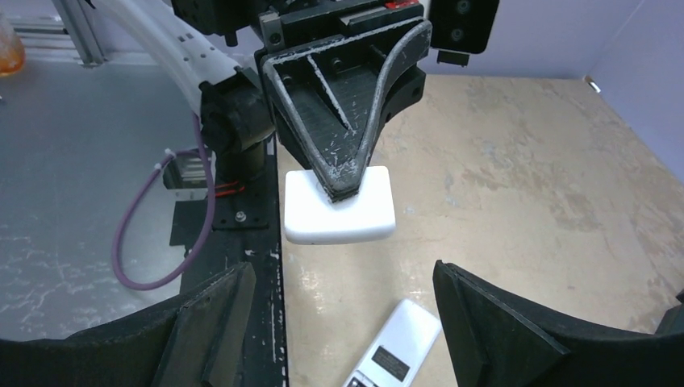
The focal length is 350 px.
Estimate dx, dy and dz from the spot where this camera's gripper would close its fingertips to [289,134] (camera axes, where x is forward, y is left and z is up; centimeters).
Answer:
(4.3, 3.0, 6.1)

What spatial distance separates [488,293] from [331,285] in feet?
1.090

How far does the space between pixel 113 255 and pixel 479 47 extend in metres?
0.422

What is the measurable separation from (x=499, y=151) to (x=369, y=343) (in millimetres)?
404

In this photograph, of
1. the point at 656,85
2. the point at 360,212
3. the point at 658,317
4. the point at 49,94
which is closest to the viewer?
the point at 360,212

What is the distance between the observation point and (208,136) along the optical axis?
396 mm

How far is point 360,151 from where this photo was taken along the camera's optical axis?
0.529 feet

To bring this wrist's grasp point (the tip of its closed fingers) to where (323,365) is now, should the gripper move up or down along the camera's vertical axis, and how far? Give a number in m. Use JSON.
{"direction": "down", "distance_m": 0.147}

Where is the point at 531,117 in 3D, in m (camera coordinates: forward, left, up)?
(0.677, -0.355, 0.158)

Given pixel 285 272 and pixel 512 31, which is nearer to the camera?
pixel 285 272

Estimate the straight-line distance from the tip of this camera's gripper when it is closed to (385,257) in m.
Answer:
0.306

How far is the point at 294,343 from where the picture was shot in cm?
37.0

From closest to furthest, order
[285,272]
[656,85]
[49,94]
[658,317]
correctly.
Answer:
[285,272]
[658,317]
[49,94]
[656,85]

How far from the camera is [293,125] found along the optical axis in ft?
0.548

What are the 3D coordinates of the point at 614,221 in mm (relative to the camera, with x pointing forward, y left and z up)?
(538, -413, -36)

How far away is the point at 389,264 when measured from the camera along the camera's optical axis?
1.447 ft

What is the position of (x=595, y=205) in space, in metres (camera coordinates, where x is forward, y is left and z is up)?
(0.554, -0.395, -0.011)

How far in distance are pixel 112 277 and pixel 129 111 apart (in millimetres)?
282

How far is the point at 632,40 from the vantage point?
72.4 cm

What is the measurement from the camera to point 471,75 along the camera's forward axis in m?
0.766

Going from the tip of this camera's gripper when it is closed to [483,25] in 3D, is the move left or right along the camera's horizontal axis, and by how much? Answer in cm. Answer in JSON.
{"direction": "right", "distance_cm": 8.8}

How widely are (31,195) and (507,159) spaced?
2.246 feet

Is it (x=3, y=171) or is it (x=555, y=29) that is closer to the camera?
(x=3, y=171)

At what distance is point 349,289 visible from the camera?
0.414 metres

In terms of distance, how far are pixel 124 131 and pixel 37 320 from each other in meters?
0.275

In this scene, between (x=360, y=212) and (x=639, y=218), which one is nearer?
(x=360, y=212)

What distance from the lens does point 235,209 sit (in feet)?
1.475
